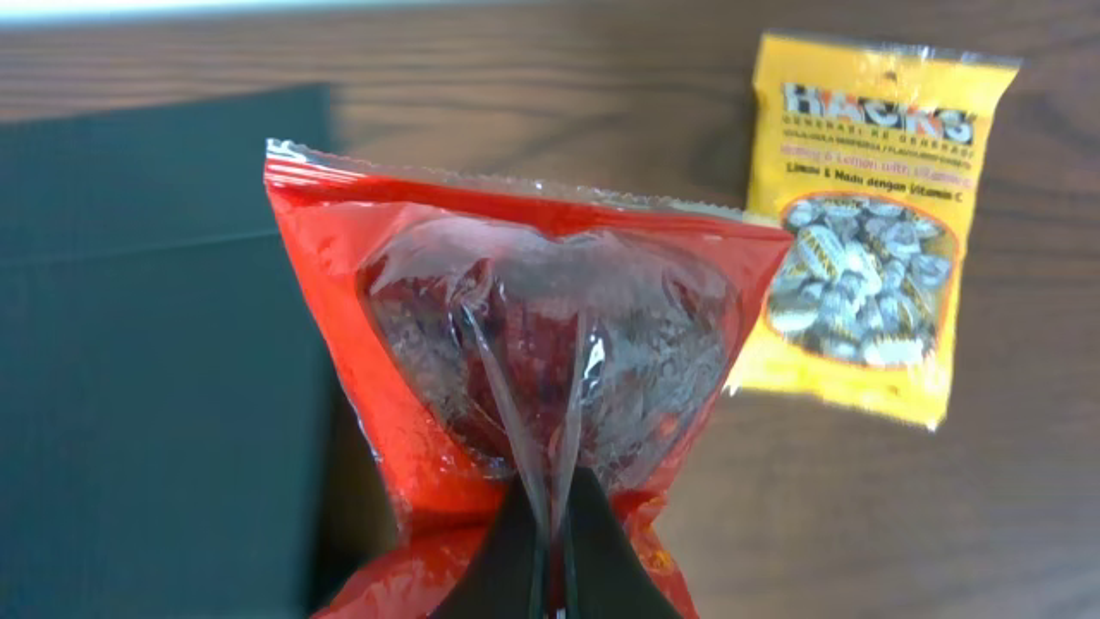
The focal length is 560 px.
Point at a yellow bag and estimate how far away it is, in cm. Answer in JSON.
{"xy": [877, 110], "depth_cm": 25.8}
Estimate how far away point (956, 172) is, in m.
0.255
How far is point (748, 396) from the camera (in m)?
0.279
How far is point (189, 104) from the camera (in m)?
0.298
